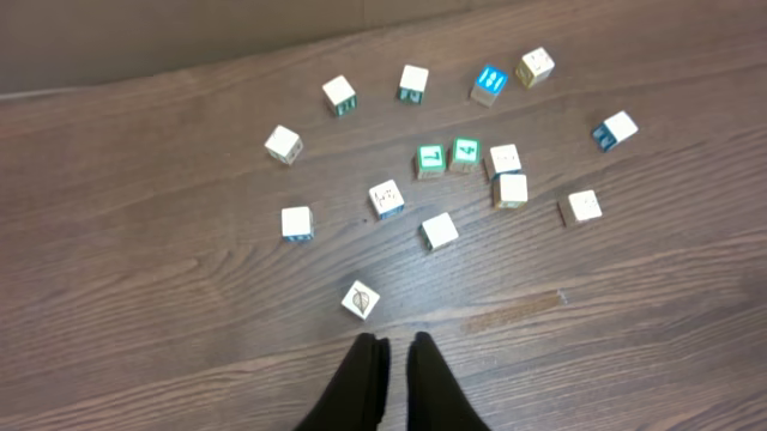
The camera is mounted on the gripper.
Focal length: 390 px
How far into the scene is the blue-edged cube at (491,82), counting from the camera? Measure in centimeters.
Roughly 47.0cm from the viewpoint.

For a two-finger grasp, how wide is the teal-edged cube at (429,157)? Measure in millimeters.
About 33mm across.

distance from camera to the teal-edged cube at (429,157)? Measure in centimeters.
Approximately 44.3cm.

